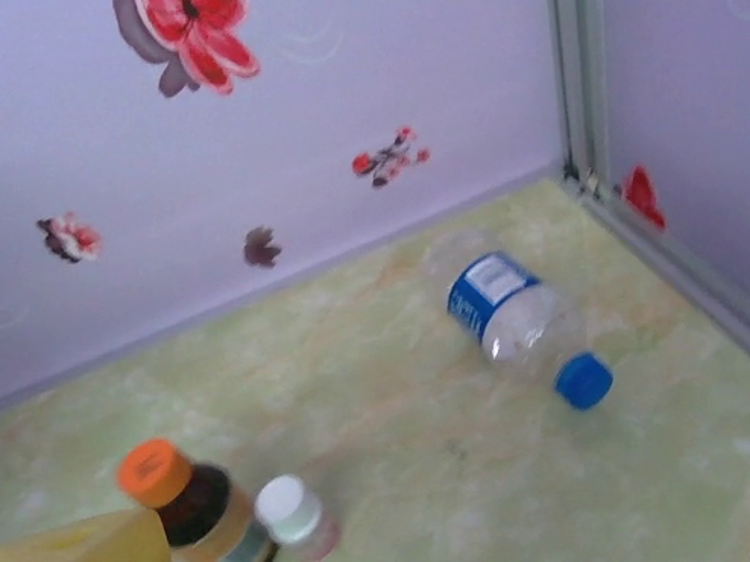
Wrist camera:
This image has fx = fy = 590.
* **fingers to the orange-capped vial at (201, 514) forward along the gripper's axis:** 14.3 cm.
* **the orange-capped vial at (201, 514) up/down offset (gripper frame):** Down by 13.8 cm.
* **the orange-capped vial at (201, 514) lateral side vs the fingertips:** Left.
